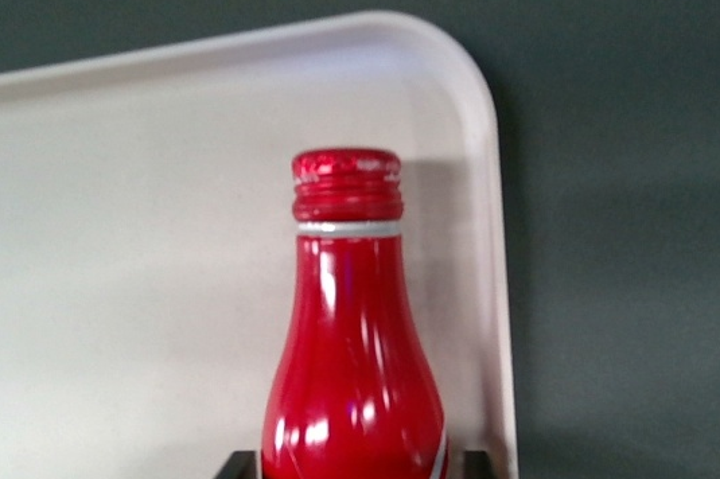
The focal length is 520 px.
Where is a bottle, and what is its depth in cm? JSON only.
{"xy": [351, 443], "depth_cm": 13.0}
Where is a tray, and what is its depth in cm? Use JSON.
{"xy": [111, 240], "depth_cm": 19.3}
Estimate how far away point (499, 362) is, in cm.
17.4
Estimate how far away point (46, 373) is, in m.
0.20
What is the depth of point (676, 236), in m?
0.16
